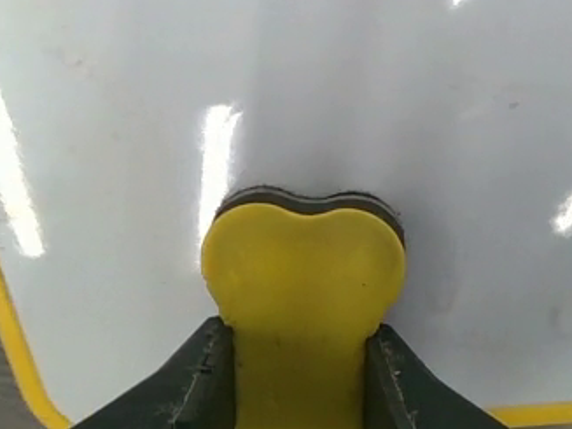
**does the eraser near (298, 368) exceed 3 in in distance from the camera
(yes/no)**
Yes.

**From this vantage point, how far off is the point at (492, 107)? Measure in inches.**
Around 5.7 in.

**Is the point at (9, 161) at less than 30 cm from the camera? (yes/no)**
Yes.

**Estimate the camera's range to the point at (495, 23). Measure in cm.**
Around 13.8 cm.

